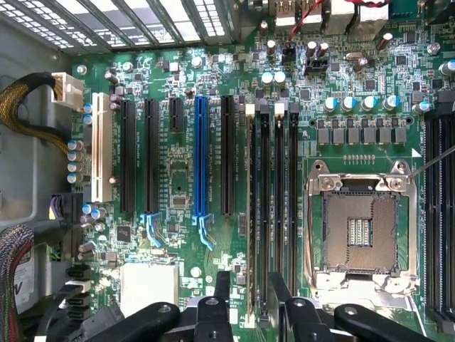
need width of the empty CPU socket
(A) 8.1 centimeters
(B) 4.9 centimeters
B
